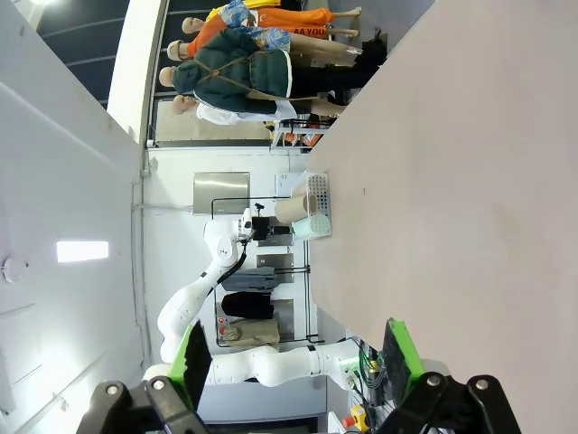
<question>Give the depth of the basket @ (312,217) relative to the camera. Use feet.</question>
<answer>3.2ft.</answer>
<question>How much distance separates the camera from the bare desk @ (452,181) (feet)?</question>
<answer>1.4ft.</answer>
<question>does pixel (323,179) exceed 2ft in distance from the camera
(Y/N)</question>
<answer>Y.</answer>
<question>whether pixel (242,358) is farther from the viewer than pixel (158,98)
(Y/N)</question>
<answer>N.</answer>
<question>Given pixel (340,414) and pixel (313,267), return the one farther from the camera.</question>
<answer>Pixel (340,414).</answer>
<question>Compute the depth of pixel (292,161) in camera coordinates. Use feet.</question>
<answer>14.6ft.</answer>
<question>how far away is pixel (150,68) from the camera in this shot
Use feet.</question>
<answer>12.7ft.</answer>
